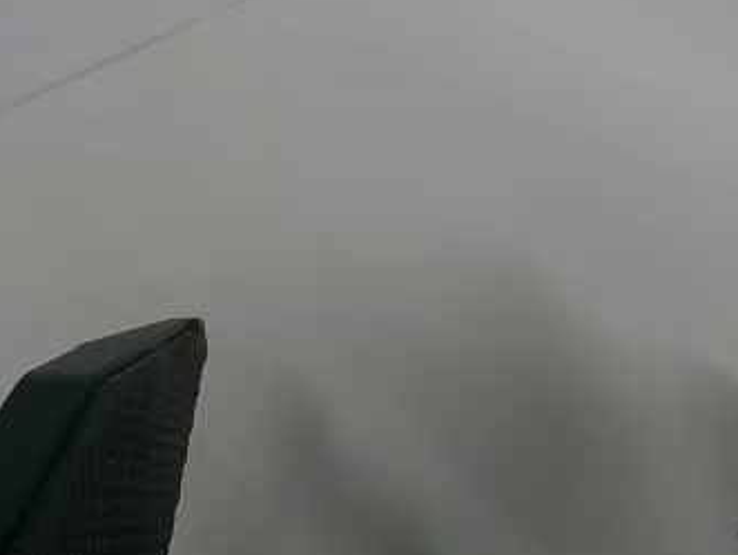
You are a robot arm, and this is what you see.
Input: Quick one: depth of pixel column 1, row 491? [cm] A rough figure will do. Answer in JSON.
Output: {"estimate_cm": 6}
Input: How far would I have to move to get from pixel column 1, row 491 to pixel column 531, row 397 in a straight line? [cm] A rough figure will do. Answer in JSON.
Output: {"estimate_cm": 10}
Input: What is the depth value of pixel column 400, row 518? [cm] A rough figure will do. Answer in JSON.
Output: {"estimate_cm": 14}
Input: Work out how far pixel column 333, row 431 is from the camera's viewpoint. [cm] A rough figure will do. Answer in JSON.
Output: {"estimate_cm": 15}
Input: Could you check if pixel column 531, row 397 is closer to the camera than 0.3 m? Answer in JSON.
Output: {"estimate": true}
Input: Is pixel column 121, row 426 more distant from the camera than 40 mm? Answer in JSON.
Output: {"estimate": true}
